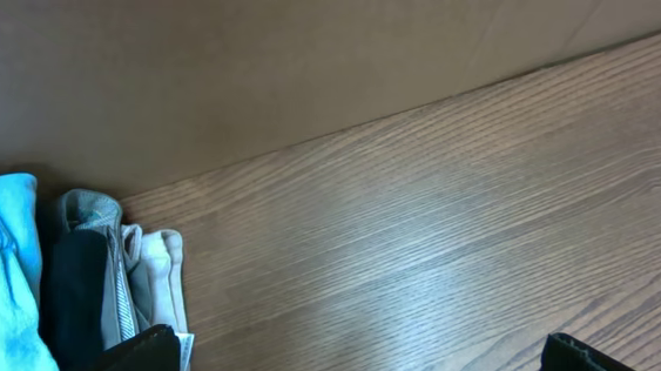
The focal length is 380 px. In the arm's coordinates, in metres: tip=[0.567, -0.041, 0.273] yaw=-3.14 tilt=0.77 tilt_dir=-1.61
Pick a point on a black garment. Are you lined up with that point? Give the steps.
Black garment: pixel (74, 257)
Where the gripper would land if lowered vertically: (348, 339)
Error right in the image ≈ -0.194 m
Error up in the image ≈ 0.052 m
Image right, in the arm's axes = (cos(yaw), sin(yaw)) = (cos(-3.14), sin(-3.14)) = (-1.000, -0.002)
Image up, in the arm's axes = (-sin(yaw), cos(yaw)) = (0.002, -1.000)
Move = error right × image right + error up × image up = -0.194 × (-1.000, -0.002) + 0.052 × (0.002, -1.000) = (0.194, -0.052) m
New position = tip + move = (0.567, -0.041) + (0.194, -0.052) = (0.761, -0.093) m
Distance to move = √(0.194² + (-0.052)²) = 0.201 m
Lined up (within 0.02 m)? 0.201 ≥ 0.02, so no
